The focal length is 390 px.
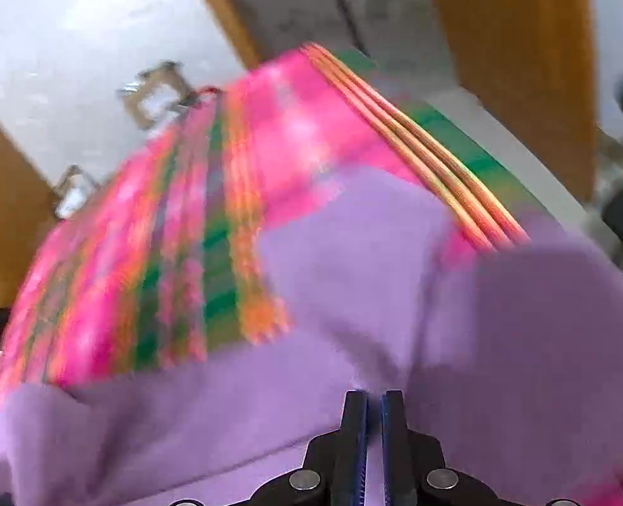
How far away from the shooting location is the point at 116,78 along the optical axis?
1.254 meters

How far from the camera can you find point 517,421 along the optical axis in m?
0.131

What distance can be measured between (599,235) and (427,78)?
1183 millimetres

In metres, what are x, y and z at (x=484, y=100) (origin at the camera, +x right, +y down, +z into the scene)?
(0.708, -0.679, 1.472)

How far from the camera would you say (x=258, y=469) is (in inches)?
6.49

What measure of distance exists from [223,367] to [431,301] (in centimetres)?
12.4

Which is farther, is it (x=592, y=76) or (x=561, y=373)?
(x=592, y=76)

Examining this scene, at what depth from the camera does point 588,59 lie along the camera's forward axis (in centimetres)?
65.9

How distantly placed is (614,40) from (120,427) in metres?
1.171

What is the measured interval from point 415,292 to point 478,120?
157.3cm

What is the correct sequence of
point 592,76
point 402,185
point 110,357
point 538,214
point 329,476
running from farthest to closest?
1. point 592,76
2. point 110,357
3. point 402,185
4. point 538,214
5. point 329,476

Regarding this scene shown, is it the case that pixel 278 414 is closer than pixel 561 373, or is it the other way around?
pixel 561 373

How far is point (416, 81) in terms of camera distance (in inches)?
68.48

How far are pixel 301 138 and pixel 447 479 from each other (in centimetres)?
37.3

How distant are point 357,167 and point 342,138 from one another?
5.8 centimetres

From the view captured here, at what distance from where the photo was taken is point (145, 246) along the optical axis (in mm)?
416

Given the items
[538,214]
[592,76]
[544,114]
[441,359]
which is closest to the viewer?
[441,359]

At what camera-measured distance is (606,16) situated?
0.607 metres

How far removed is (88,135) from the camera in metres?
1.365

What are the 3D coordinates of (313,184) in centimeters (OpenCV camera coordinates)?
(0.1, -5.8, 32.8)

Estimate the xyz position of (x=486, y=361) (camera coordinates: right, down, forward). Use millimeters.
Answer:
(76, 46, 153)

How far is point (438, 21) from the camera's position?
59.87 inches

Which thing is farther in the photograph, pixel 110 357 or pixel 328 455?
pixel 110 357
